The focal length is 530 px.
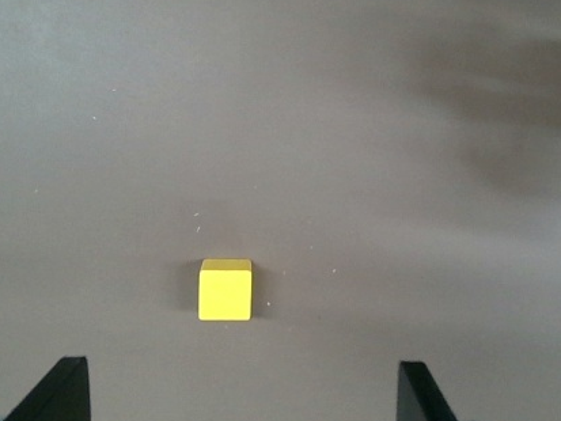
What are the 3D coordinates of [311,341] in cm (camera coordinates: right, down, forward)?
(3.3, 13.9, 56.8)

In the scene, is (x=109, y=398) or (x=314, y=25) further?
(x=109, y=398)

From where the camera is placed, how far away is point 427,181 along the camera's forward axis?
548 mm

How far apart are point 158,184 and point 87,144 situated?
81mm

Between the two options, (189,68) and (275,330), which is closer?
(189,68)

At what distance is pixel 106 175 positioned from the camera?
535 mm

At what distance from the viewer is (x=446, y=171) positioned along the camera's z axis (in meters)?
0.547

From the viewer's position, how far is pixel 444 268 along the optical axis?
56.2 centimetres

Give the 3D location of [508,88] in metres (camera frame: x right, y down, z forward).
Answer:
(0.237, -0.126, 0.536)

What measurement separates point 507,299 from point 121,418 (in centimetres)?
43.4

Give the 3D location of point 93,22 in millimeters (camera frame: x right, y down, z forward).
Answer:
(-187, -187, 513)

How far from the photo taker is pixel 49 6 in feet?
1.671

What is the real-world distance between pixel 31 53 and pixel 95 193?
153mm

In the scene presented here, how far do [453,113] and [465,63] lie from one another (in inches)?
2.08

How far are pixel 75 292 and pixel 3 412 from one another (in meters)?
0.153

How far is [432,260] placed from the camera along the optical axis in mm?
560

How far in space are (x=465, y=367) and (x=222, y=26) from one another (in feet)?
1.457

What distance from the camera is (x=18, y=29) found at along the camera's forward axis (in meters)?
0.511

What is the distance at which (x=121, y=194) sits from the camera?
539 millimetres

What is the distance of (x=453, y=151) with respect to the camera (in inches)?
21.42

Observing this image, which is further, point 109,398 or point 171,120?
point 109,398
